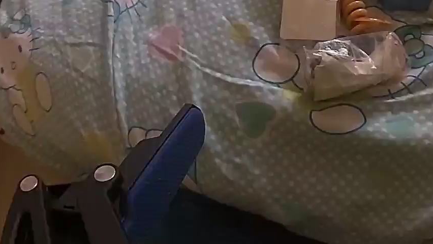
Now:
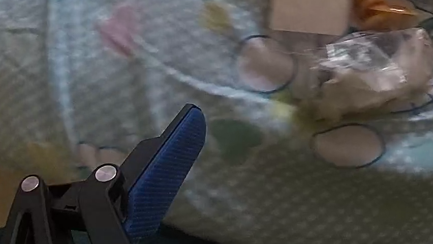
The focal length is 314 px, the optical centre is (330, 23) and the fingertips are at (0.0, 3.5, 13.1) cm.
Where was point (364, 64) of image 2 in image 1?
[344, 55]
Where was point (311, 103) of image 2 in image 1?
[309, 87]
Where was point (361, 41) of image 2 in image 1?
[343, 40]
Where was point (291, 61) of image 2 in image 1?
[296, 60]
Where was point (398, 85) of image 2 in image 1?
[370, 71]
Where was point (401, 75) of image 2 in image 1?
[373, 64]
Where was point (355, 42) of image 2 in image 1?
[338, 41]
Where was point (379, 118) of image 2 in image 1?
[363, 100]
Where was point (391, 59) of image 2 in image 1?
[367, 54]
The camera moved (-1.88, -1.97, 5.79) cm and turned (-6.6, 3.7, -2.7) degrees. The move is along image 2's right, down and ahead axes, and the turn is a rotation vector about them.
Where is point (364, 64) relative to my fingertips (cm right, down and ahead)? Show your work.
In image 1: (344, 55)
Lens distortion: small
Corrected for the turn = (344, 55) rotated by (6.6, -3.7, 2.7) degrees = (323, 19)
Parallax in y = 19 - 64 = -45 px
Pixels from centre = 19 - 23 = -4 px
Depth = (focal length * move down - pixels from centre * move ahead) / parallax = (314 * (-1.97) - (-4) * 5.79) / (-45) = (-618.58 - (-23.16)) / (-45) = -595.42 / (-45) = 13.2 cm
Right of the camera = (x - centre x) * depth / focal length = (364 - 330) * 13.2 / 314 = 1.4 cm
Down from the camera = (y - centre y) * depth / focal length = (64 - 23) * 13.2 / 314 = 1.7 cm
From the fingertips = (right, down, depth) - fingertips = (1.4, 1.7, 13.2) - (0.0, 3.5, 13.1) = (1.4, -1.8, 0.1) cm
Between the fingers? maybe
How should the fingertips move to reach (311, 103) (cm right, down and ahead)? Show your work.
In image 1: (309, 87)
Lens distortion: small
Corrected for the turn = (309, 87) rotated by (6.6, -3.7, 2.7) degrees = (287, 49)
Parallax in y = 49 - 103 = -54 px
Pixels from centre = 49 - 23 = 26 px
Depth = (focal length * move down - pixels from centre * move ahead) / parallax = (314 * (-1.97) - 26 * 5.79) / (-54) = (-618.58 - 150.54) / (-54) = -769.12 / (-54) = 14.2 cm
Right of the camera = (x - centre x) * depth / focal length = (311 - 330) * 14.2 / 314 = -0.9 cm
Down from the camera = (y - centre y) * depth / focal length = (103 - 23) * 14.2 / 314 = 3.6 cm
From the fingertips = (right, down, depth) - fingertips = (-0.9, 3.6, 14.2) - (0.0, 3.5, 13.1) = (-0.9, 0.1, 1.1) cm
Between the fingers? maybe
